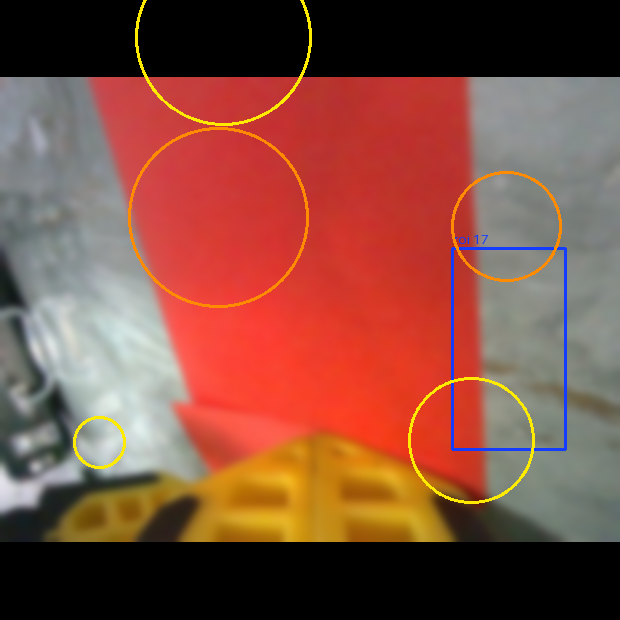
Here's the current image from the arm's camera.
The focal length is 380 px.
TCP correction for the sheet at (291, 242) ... left: 0.5 cm and up: 5.2 cm
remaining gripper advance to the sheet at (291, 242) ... 0.5 cm
